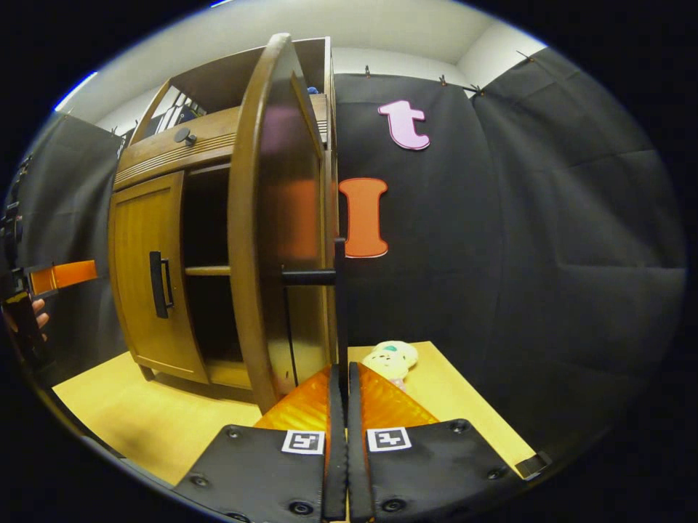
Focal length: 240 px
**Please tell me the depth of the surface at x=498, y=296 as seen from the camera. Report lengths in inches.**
31.1 inches

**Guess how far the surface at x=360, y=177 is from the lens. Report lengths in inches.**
31.1 inches

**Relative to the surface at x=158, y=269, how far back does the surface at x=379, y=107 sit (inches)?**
16.9 inches

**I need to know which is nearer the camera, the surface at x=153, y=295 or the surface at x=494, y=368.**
the surface at x=153, y=295

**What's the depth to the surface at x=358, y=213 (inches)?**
31.7 inches

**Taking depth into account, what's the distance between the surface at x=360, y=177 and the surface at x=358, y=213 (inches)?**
5.9 inches

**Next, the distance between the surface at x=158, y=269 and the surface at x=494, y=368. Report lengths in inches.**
45.7 inches

